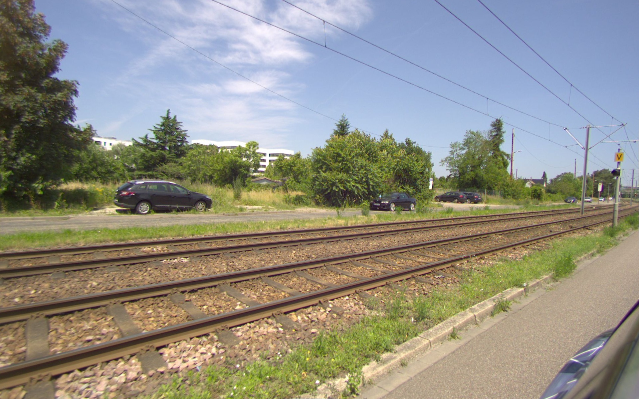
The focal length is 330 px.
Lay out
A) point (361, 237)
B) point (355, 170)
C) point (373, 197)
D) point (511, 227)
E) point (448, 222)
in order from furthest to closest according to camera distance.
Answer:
point (373, 197)
point (355, 170)
point (448, 222)
point (511, 227)
point (361, 237)

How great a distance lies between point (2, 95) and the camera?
12.4 meters

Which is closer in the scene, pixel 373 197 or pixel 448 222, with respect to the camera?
pixel 448 222

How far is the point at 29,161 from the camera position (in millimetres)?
12622

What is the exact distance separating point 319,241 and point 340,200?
48.1 feet

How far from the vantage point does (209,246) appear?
7.95 metres

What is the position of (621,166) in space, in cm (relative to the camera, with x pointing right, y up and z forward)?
(1322, 121, 1427)

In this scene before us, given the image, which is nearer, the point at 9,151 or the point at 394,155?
the point at 9,151

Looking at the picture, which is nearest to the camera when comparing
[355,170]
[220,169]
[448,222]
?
[448,222]

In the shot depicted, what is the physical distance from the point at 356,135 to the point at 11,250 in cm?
2246

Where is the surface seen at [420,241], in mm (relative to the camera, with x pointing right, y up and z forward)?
(2830, -1199, 8892)

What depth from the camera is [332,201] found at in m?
23.1

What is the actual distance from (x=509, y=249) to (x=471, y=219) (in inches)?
347

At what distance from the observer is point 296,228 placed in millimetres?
10312

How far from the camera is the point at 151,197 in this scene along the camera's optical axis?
1528 centimetres

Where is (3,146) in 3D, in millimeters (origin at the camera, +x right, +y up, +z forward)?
(-11432, 1734, 12106)

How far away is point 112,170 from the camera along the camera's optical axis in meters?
60.1

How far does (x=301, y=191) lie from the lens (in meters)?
23.8

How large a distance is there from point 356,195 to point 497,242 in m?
14.4

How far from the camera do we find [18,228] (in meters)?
9.19

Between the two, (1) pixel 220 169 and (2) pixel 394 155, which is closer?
(2) pixel 394 155

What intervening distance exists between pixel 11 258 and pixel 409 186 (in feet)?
89.9

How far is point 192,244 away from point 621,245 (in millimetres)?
12579
